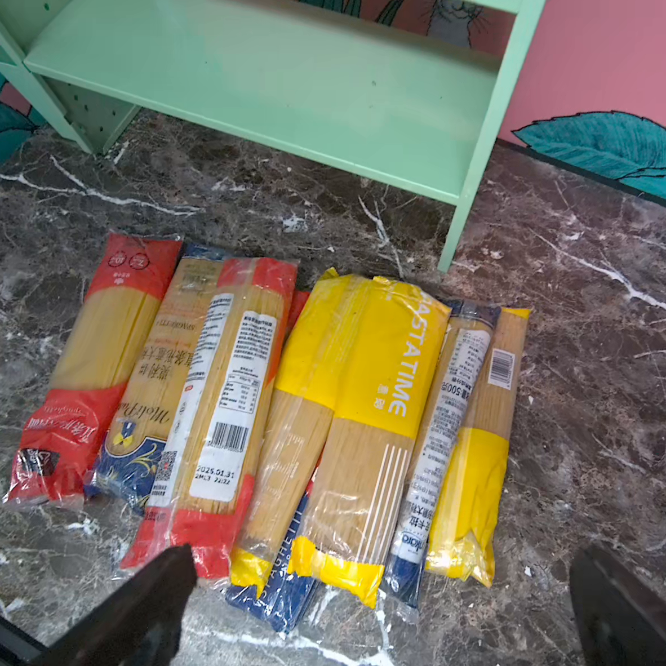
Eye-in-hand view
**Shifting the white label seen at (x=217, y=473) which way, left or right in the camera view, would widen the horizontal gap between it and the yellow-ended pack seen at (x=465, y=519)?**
left

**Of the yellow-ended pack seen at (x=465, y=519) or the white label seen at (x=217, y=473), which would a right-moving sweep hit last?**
the yellow-ended pack

